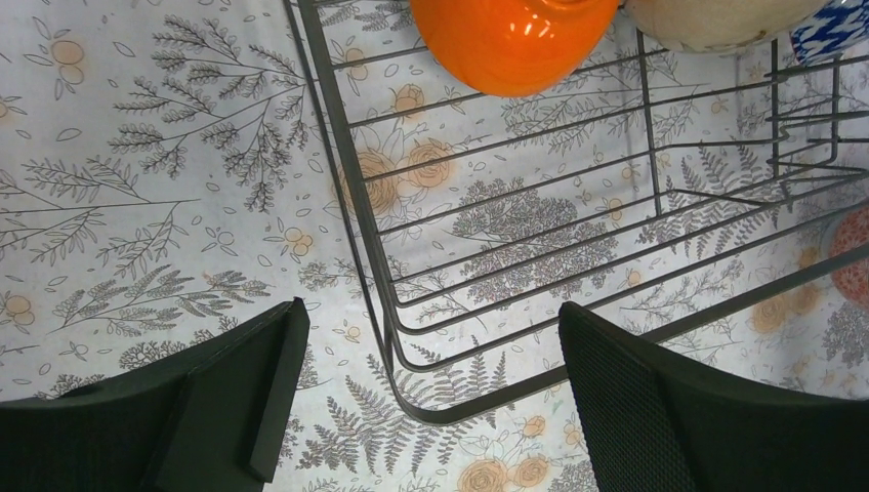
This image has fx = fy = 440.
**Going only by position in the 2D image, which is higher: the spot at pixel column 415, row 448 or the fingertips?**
the fingertips

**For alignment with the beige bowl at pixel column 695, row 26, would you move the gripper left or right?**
right

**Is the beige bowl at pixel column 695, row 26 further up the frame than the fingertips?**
yes

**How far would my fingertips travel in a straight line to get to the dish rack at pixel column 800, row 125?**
360 millimetres

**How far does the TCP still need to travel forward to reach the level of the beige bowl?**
141 millimetres

